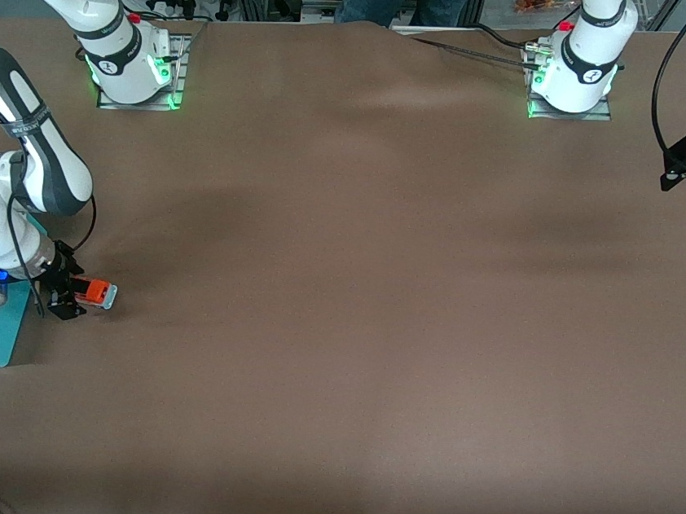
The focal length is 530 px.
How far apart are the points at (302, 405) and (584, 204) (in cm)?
74.7
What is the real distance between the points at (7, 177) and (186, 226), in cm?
39.3
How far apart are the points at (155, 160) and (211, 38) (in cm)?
35.9
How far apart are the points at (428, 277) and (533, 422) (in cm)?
35.0
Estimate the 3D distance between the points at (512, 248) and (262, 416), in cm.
62.4
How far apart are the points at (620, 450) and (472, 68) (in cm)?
91.1
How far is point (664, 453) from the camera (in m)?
1.00
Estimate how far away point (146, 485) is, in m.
0.98
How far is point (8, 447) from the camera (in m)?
1.01
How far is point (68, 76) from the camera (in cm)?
127.5
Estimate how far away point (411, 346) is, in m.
1.07
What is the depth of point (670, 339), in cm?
107.3
